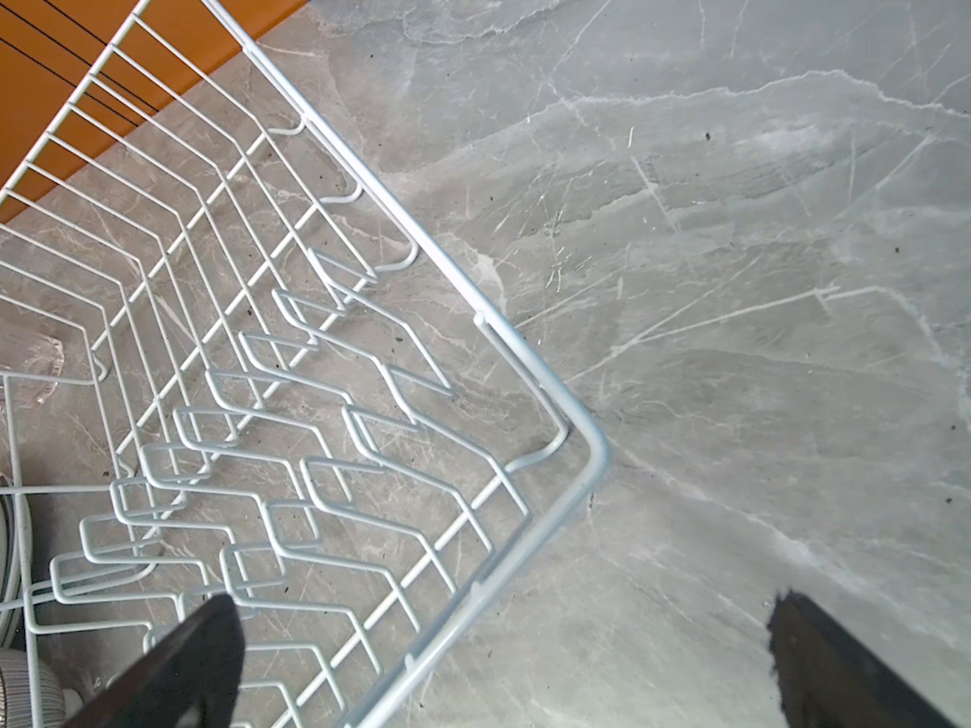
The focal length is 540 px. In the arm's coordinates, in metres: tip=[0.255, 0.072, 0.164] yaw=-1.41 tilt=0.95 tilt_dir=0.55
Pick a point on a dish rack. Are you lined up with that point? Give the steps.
Dish rack: pixel (345, 452)
Where the gripper would land, going straight down: (674, 577)
Error right in the image ≈ -0.184 m
Error up in the image ≈ 0.062 m
Image right, in the arm's axes = (cos(yaw), sin(yaw)) = (cos(-1.41), sin(-1.41)) = (0.160, -0.987)
Image up, in the arm's axes = (-sin(yaw), cos(yaw)) = (0.987, 0.160)
Move = error right * image right + error up * image up = -0.184 * (0.160, -0.987) + 0.062 * (0.987, 0.160) = (0.032, 0.192) m
Target = tip + move = (0.255, 0.072) + (0.032, 0.192) = (0.287, 0.264) m
Distance to move = sqrt(0.032^2 + 0.192^2) = 0.195 m
Lined up (within 0.02 m)? 0.195 >= 0.02, so no
